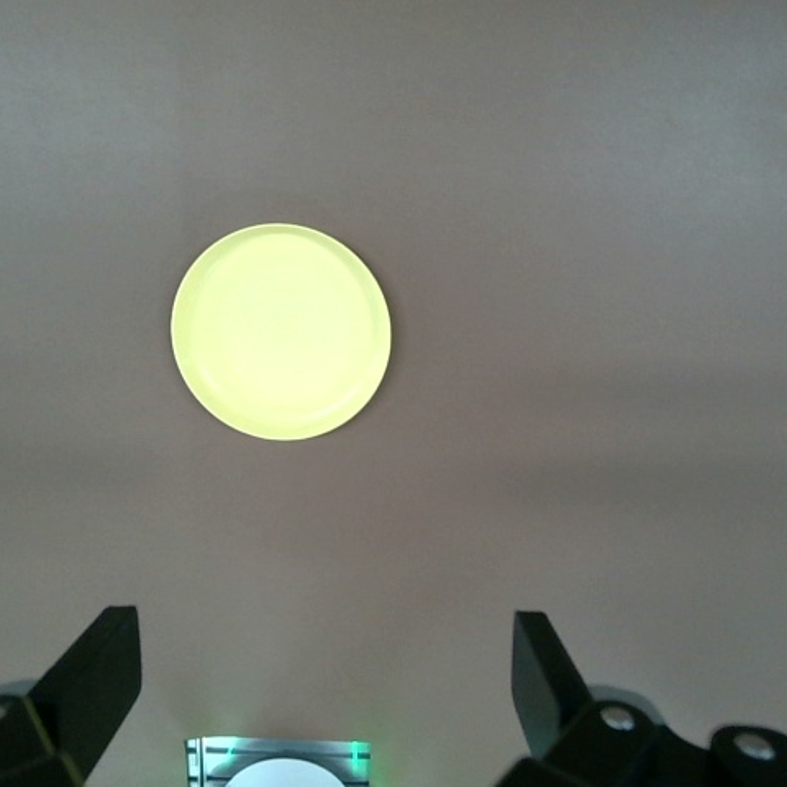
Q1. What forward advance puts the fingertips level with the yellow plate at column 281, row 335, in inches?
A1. 15.6 inches from the fingertips.

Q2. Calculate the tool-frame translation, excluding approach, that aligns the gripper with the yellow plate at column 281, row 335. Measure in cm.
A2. It's 6.6 centimetres to the left and 6.7 centimetres up.

